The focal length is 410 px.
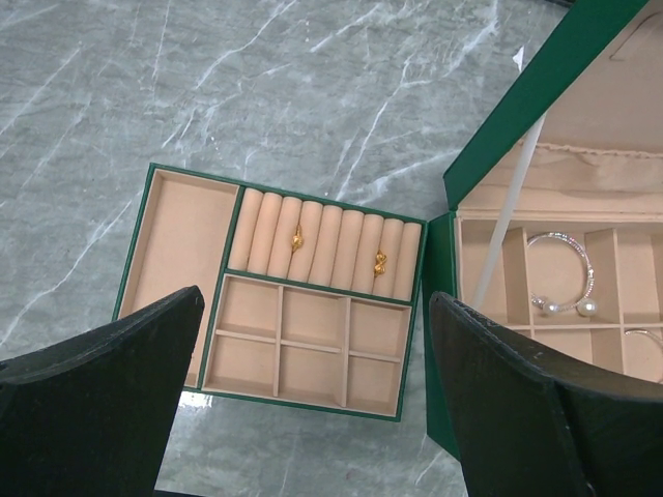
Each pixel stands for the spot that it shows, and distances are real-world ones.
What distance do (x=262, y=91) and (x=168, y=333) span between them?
26.7 cm

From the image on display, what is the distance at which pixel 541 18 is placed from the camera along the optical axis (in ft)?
1.274

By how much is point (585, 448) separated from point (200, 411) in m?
0.290

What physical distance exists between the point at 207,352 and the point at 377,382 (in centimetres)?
13.2

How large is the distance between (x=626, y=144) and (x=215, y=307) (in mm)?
293

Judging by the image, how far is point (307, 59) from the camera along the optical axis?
34.6cm

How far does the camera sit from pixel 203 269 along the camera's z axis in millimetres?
310

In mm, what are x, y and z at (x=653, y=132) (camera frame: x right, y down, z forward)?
(194, -72, 241)

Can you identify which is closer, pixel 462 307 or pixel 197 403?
pixel 462 307

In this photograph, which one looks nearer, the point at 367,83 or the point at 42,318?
the point at 42,318

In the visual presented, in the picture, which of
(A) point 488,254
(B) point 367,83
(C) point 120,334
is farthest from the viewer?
(B) point 367,83

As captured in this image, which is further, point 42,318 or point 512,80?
point 512,80

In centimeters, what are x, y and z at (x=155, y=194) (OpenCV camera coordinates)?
(-13.0, -4.3, 30.2)

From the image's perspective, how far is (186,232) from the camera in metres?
0.311

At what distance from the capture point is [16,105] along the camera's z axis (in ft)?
1.002

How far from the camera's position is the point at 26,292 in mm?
291

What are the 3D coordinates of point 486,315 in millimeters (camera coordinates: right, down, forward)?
(130, 53, 335)

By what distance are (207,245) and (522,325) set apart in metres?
0.255

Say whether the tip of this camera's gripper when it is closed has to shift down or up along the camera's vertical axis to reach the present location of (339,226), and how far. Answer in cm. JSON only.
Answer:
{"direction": "up", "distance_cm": 3.7}

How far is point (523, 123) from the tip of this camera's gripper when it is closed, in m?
0.145

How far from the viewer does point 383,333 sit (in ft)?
1.062

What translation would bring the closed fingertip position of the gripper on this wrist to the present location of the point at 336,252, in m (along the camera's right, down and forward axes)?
(0.011, -0.017, 0.162)

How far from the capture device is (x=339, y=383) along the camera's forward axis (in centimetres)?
30.4

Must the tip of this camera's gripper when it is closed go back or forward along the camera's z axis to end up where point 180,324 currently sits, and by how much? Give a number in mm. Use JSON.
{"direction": "back", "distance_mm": 19}

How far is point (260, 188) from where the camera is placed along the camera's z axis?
0.307 meters

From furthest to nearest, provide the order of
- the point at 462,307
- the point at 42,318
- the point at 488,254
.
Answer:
the point at 42,318
the point at 488,254
the point at 462,307

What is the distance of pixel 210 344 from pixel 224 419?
6.2cm
